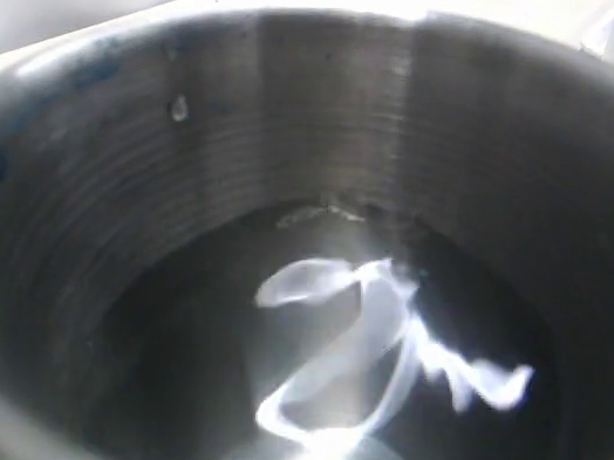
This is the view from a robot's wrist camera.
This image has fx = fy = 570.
Q1. How do point column 76, row 5 and point column 512, row 1 compare, which is closer to the camera? Tell me briefly.
A1. The closer one is point column 76, row 5.

Q2. What's the spatial distance between point column 93, row 7 and point column 9, row 6? No need to be exact. Tell me briefly.
A2. Around 2 inches, point to point.

Q3. What's the distance from my viewpoint to point column 74, row 6? No need to be exact. Tell me briefly.
A3. Approximately 15 inches.

Q4. Range to point column 0, row 14? No need to be exact. Tell me briefly.
A4. Estimated at 14 inches.

Q5. How far off is point column 0, row 14 from point column 512, row 1? No need to be exact. Tell me briefly.
A5. roughly 15 inches

